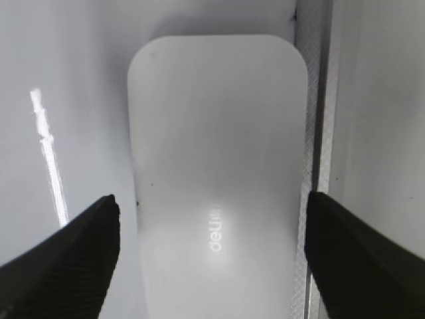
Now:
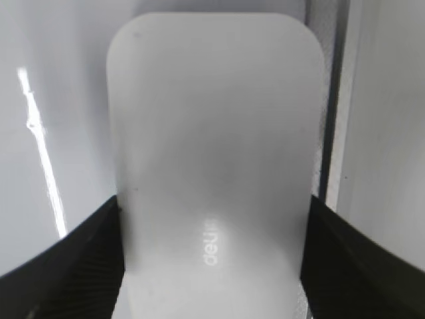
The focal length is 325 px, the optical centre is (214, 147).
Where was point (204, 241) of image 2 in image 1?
[210, 229]
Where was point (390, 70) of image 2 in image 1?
[372, 82]
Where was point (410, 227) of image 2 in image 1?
[400, 226]
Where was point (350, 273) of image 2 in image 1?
on the gripper
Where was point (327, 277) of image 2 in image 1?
on the gripper
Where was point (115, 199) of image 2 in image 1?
on the gripper
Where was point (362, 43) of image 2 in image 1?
[346, 60]
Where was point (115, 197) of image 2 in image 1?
on the gripper
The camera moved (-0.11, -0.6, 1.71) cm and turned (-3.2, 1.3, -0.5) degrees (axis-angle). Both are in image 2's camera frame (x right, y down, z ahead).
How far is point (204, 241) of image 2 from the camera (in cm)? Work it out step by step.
In image 1: (210, 229)
Lens distortion: small
With the camera's turn undone = (210, 229) rotated by (3.2, -1.3, 0.5) degrees = (202, 210)
Disparity in y = 210 - 241 = -31 px
Pixels from centre = 210 - 147 = 63 px
Depth = (focal length * move down - pixels from centre * move ahead) / disparity = (325 * (-0.6) - 63 * 1.71) / (-31) = (-195 - 107.73) / (-31) = -302.73 / (-31) = 9.8 cm
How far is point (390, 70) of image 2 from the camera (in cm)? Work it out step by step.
In image 1: (372, 82)
Lens distortion: small
With the camera's turn undone = (372, 82) rotated by (3.2, -1.3, 0.5) degrees = (366, 65)
Disparity in x = 366 - 390 = -24 px
Pixels from centre = 366 - 214 = 152 px
Depth = (focal length * move right - pixels from centre * move ahead) / disparity = (325 * (-0.11) - 152 * 1.71) / (-24) = (-35.75 - 259.92) / (-24) = -295.67 / (-24) = 12.3 cm
